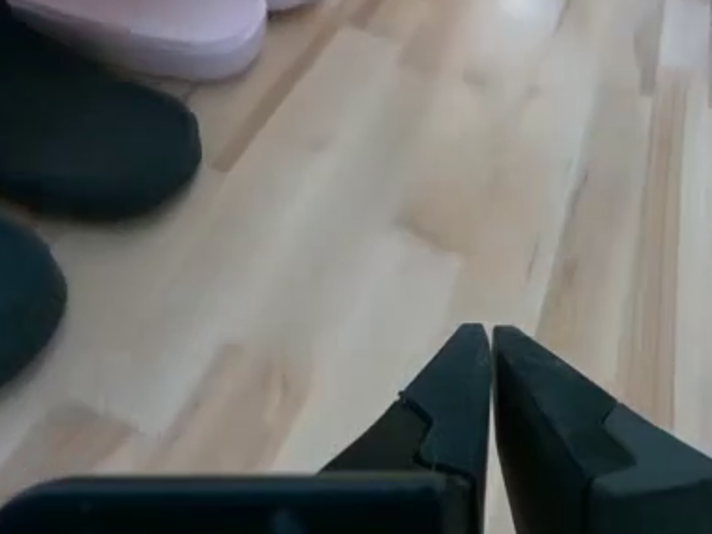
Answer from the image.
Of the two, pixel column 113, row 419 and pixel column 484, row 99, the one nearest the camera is pixel column 113, row 419.
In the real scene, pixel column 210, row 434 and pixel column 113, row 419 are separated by 4 centimetres, point to point.
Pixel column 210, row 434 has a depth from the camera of 25 centimetres.
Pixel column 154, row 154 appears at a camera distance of 29 centimetres.
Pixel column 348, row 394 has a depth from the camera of 27 centimetres.
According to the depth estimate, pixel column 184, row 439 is 25 centimetres from the camera.
